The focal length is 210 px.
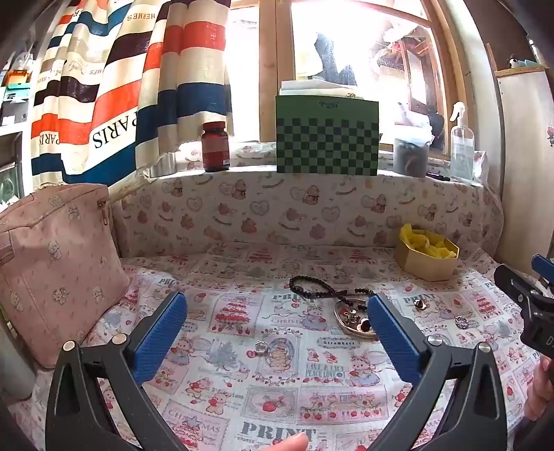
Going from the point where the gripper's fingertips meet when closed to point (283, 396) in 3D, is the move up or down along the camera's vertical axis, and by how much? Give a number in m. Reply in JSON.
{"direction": "down", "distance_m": 0.095}

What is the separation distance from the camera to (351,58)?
2.124 ft

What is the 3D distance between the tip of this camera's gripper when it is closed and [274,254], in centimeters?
24.4

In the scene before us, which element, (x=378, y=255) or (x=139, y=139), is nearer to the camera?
(x=139, y=139)

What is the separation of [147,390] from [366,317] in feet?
0.78

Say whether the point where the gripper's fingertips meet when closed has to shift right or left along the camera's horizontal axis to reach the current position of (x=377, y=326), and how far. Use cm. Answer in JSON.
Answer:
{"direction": "right", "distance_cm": 5.0}

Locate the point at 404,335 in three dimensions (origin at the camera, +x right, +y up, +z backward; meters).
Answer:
(0.050, -0.040, -0.064)

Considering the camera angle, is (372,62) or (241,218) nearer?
(241,218)

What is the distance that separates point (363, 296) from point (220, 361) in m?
0.19

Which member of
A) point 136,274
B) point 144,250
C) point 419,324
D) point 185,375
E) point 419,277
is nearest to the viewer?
point 185,375

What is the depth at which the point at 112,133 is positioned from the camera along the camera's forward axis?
1.028ft

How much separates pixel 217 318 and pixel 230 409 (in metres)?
0.11

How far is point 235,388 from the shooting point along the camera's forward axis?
139 millimetres

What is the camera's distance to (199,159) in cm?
46.1

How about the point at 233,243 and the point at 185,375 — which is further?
the point at 233,243

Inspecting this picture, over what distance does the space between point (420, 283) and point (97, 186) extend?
48.6cm

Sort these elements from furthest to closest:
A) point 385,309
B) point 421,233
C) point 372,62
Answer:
point 372,62
point 421,233
point 385,309

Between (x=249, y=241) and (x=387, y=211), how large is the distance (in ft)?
0.91

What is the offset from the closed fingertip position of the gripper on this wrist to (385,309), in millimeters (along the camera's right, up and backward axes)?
(51, -1, 46)

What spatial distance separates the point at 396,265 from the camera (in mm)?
308

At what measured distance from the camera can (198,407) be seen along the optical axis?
0.12 m

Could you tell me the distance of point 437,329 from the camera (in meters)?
0.17

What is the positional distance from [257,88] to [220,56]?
0.18 m

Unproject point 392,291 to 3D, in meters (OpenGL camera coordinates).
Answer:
(0.161, -0.082, -0.253)

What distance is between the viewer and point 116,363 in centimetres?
4.6

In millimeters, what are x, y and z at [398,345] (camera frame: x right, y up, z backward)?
(49, -46, -66)

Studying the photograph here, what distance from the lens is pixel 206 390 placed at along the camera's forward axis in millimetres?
133
